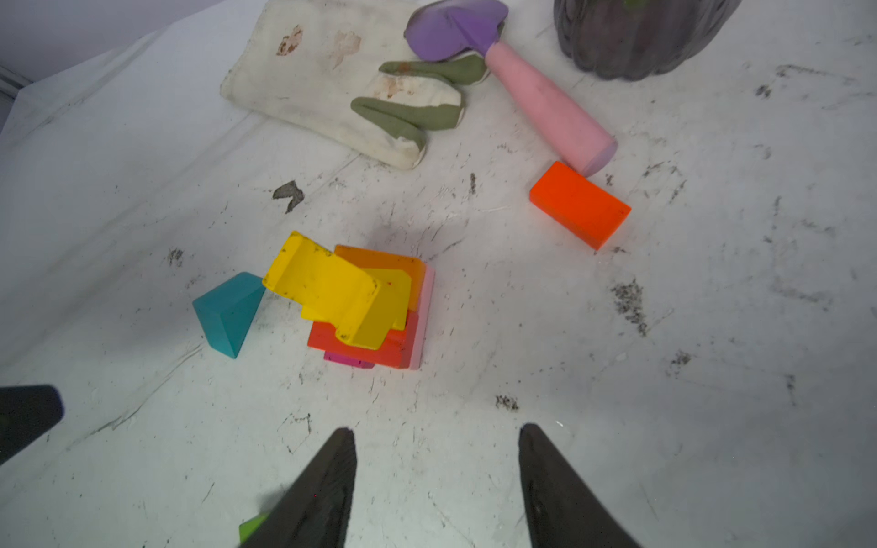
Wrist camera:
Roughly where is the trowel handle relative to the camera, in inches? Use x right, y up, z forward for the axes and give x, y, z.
(3.3, 2.6, 6.9)
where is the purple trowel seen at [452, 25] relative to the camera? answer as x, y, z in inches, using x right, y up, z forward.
(0.5, 6.3, 8.6)
